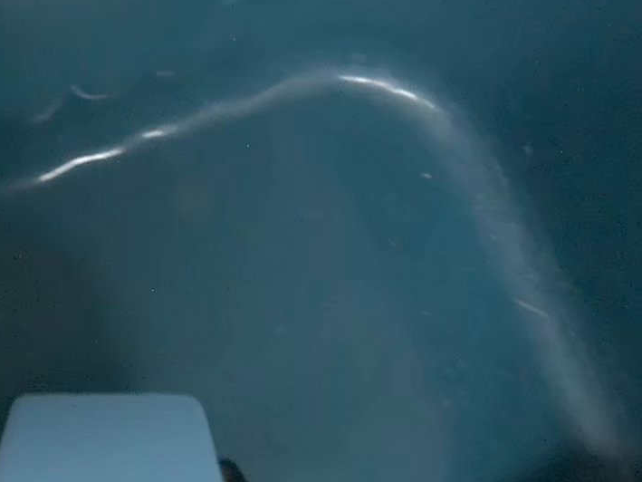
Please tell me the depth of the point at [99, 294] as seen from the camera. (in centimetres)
11.6 cm

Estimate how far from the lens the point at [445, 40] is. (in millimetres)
135 mm

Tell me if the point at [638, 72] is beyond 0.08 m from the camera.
yes

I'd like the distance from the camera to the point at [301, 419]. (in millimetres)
135 mm

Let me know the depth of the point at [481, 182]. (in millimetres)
155 mm

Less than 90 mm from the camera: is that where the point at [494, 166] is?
no

